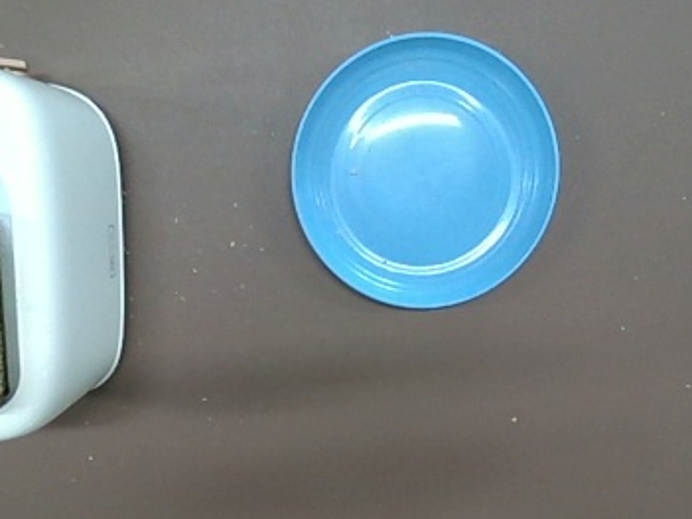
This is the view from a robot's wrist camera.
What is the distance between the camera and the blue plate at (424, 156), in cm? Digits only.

57.8

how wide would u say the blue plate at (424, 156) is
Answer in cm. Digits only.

19.7

